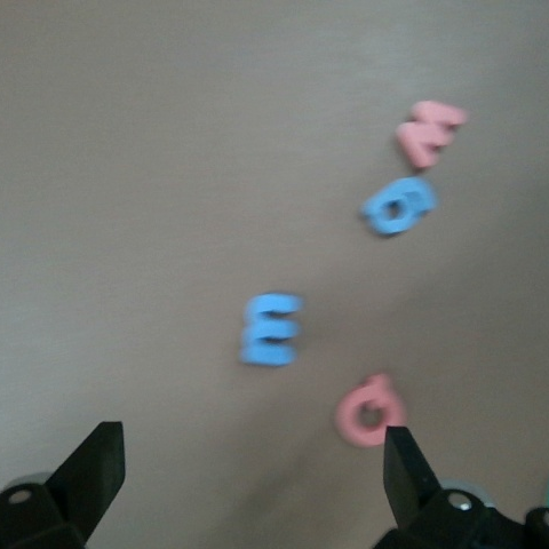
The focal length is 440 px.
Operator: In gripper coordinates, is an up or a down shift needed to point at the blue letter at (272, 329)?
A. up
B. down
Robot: A
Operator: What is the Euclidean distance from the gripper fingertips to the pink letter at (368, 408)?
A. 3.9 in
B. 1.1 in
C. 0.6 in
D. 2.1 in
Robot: A
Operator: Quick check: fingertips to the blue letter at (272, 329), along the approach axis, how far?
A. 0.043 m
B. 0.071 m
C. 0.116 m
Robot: B
